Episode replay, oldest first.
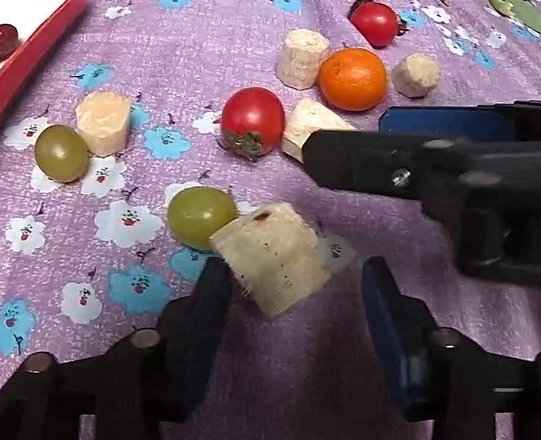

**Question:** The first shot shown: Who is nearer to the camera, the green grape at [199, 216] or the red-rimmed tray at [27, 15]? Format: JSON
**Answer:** {"answer": "green grape"}

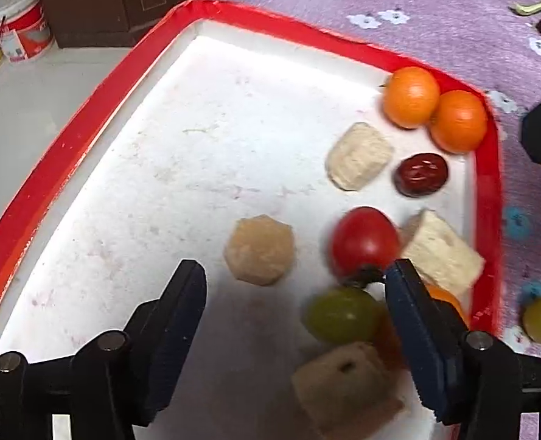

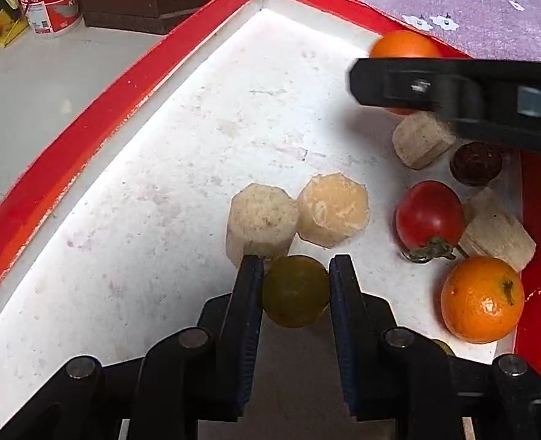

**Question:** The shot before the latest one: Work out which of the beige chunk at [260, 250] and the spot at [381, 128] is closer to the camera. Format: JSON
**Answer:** {"answer": "beige chunk at [260, 250]"}

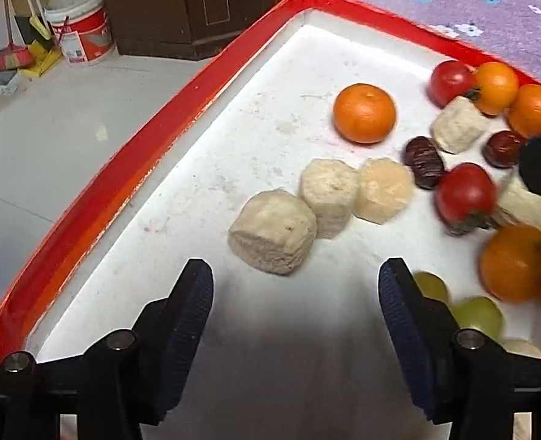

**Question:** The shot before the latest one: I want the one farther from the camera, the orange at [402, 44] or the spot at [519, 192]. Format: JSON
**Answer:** {"answer": "spot at [519, 192]"}

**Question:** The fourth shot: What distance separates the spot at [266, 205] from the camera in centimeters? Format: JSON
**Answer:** {"answer_cm": 14.3}

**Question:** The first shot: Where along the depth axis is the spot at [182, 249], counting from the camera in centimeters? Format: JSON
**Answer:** {"answer_cm": 14.4}

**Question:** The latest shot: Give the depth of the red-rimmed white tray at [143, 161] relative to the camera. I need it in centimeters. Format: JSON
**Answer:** {"answer_cm": 16.3}

